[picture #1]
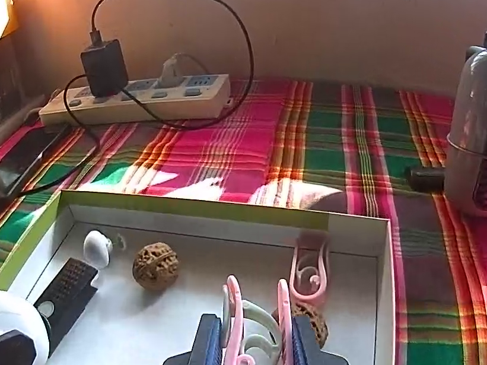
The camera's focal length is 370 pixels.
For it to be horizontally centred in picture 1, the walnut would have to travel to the right.
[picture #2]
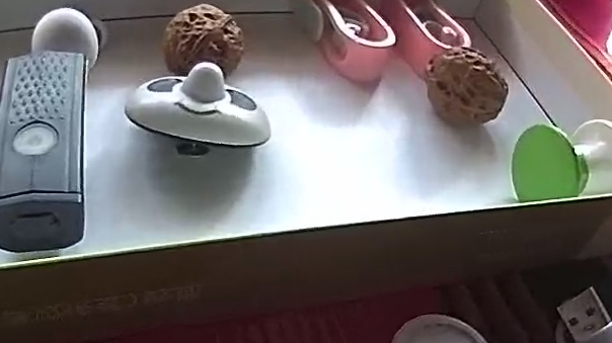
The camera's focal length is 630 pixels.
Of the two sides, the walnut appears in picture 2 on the right.
